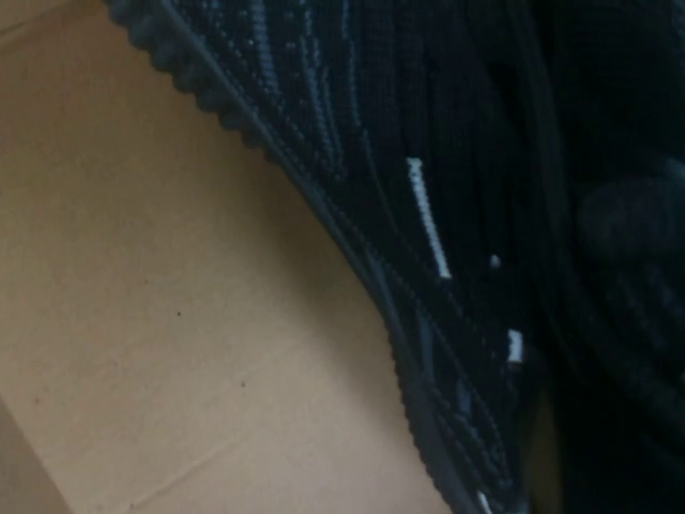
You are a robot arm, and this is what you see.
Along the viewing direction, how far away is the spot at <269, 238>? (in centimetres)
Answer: approximately 23.2 centimetres
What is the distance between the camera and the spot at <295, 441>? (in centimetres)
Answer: approximately 22.4 centimetres
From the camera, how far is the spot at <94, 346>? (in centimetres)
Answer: approximately 21.7 centimetres
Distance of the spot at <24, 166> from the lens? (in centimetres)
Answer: approximately 22.1 centimetres
